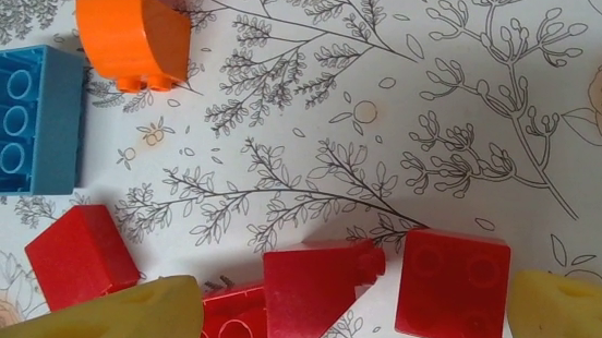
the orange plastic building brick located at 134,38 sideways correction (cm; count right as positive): -8.3
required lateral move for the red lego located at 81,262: left
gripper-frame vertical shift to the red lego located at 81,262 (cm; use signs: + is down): +4.7
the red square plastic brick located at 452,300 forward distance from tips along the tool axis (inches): 0.9
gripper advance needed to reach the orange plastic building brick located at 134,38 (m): 0.094
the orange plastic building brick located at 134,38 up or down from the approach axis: up
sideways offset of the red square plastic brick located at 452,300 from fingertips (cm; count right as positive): +2.9
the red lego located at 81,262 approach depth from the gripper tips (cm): 6.2
